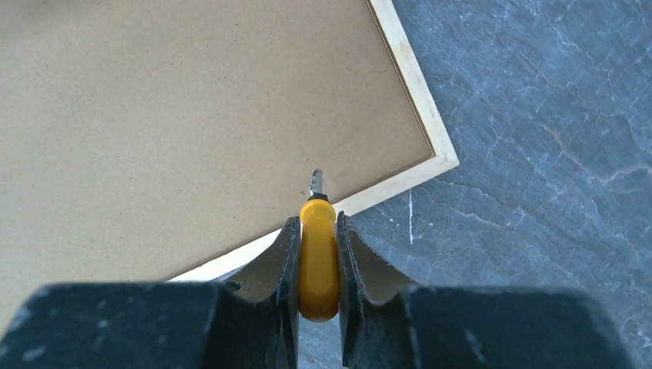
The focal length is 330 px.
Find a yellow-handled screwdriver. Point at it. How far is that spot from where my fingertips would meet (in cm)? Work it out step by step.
Where the fingertips would meet: pixel (320, 223), depth ≈ 15.0 cm
Yellow-handled screwdriver: pixel (317, 261), depth ≈ 9.3 cm
Ahead = object depth − fingertip depth = 9.3 − 15.0 = -5.7 cm
Right of the fingertips ≈ 0.0 cm
Down from the fingertips ≈ 0.4 cm
Total distance = √(ahead² + right² + down²) = √((-5.7)² + 0.0² + 0.4²) = 5.7 cm
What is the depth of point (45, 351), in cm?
3.0
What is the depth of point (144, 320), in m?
0.032
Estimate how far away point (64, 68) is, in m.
0.259
